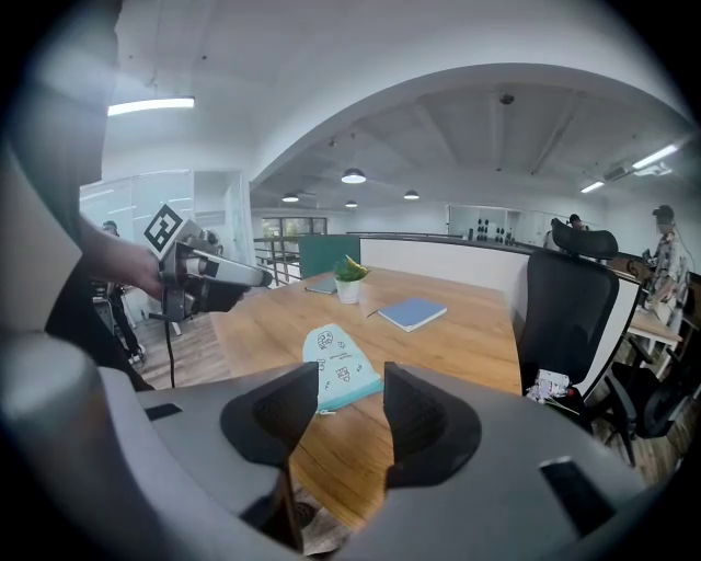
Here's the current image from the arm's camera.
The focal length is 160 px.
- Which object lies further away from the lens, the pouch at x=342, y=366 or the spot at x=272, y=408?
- the pouch at x=342, y=366
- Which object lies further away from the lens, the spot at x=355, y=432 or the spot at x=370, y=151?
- the spot at x=370, y=151
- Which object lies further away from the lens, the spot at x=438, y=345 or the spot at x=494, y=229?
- the spot at x=494, y=229
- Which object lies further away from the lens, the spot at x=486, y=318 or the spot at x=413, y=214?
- the spot at x=413, y=214
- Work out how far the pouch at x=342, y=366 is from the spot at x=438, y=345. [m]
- ~0.256 m
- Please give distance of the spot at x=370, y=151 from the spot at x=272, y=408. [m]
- ~4.922 m
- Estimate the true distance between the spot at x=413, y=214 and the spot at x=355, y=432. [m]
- ~6.272 m
